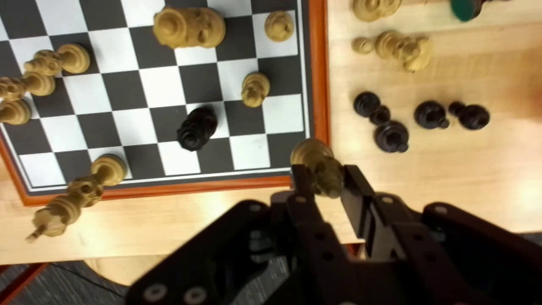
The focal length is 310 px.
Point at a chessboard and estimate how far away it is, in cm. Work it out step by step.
Position in the image: (115, 108)
Endpoints: (27, 102), (327, 102)
Size in the image = 327 - 27 = 300 px
Actual size ≈ 31.4 cm
Depth = focal length × actual size / size in the image = 310 × 31.4 / 300 = 32.4 cm
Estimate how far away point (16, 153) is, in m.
0.35
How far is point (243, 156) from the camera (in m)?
0.34
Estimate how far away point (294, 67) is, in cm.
30.4
